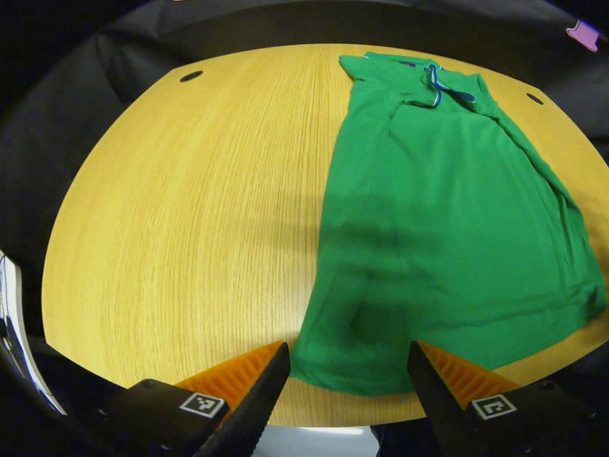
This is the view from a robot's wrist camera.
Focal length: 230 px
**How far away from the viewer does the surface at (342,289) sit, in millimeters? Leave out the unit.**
151

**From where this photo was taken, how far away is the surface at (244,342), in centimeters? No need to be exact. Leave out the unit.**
15

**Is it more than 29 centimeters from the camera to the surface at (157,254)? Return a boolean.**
false

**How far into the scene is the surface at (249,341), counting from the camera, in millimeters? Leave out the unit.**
146

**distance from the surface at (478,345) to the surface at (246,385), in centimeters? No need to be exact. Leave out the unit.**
17

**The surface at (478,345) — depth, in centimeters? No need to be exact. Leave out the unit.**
12

